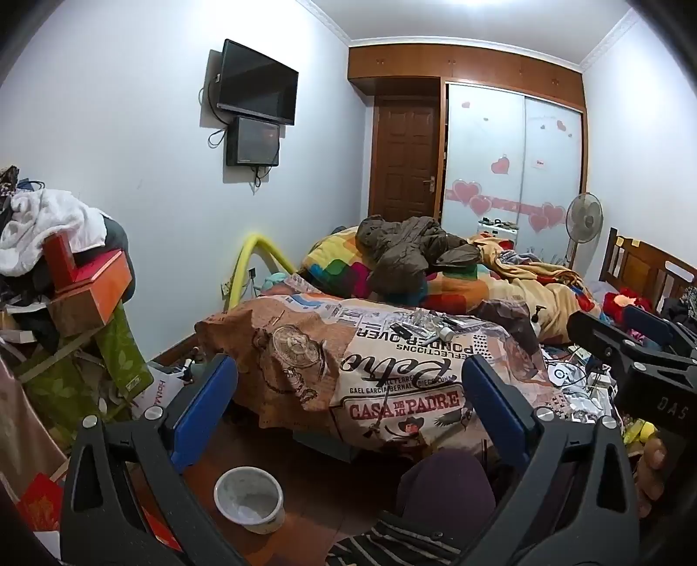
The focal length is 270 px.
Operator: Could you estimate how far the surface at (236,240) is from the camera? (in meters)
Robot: 1.518
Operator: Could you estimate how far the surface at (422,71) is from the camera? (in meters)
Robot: 1.991
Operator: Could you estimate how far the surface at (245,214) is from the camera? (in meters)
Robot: 1.542
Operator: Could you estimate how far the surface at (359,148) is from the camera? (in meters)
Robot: 2.946
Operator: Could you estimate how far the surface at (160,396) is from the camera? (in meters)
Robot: 0.779
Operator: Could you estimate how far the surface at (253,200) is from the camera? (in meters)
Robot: 1.576
